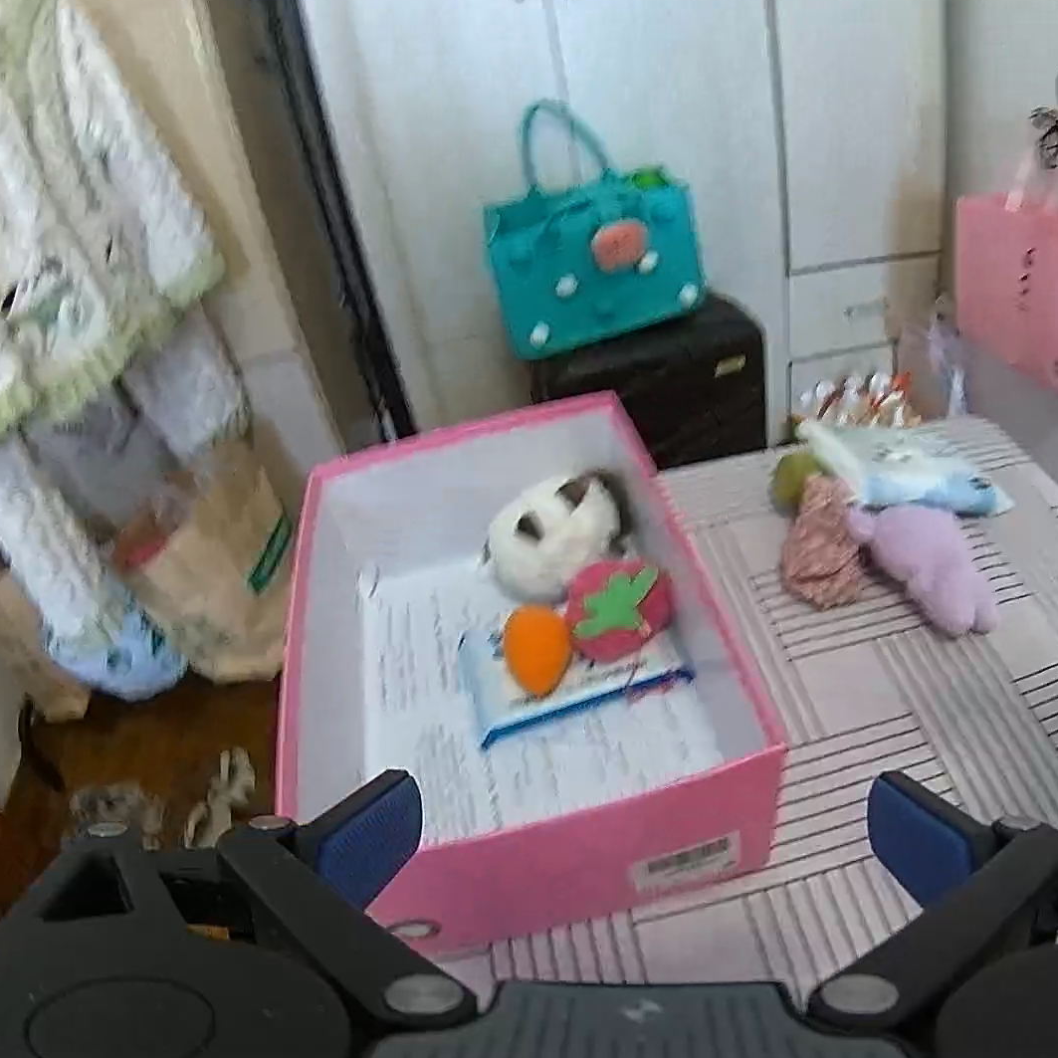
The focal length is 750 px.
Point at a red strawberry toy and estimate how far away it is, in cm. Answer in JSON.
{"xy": [619, 613], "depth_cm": 41.1}
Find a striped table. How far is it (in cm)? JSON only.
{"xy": [933, 711], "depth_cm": 40.0}
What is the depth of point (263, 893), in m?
0.078
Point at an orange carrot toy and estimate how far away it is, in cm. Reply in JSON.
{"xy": [534, 651], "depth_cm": 40.2}
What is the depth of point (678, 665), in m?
0.424
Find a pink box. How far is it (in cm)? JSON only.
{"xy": [534, 860], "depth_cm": 27.6}
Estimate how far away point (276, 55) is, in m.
0.893
